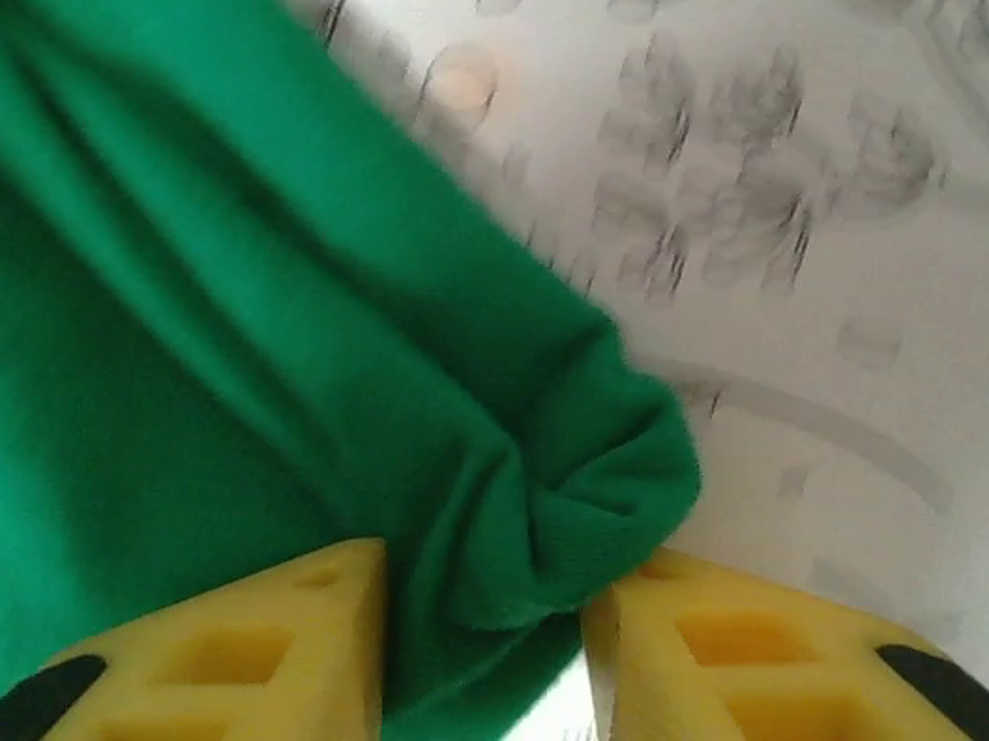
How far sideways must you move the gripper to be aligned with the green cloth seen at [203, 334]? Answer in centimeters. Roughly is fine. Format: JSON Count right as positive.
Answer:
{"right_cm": -4}
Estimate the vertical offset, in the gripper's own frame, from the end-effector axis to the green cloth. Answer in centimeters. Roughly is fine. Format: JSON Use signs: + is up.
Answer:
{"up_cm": 3}
